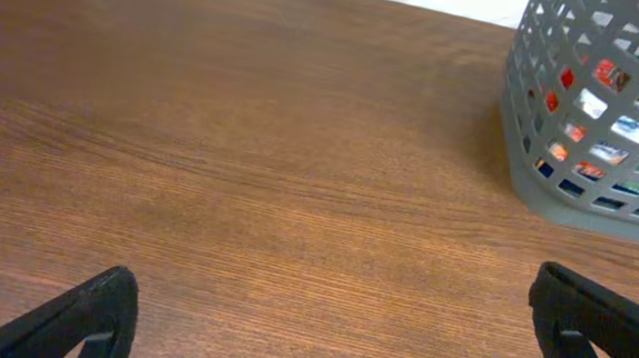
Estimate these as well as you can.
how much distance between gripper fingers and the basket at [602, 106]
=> 23.1 centimeters
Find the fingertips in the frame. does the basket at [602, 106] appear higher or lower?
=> higher
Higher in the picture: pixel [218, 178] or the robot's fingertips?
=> pixel [218, 178]
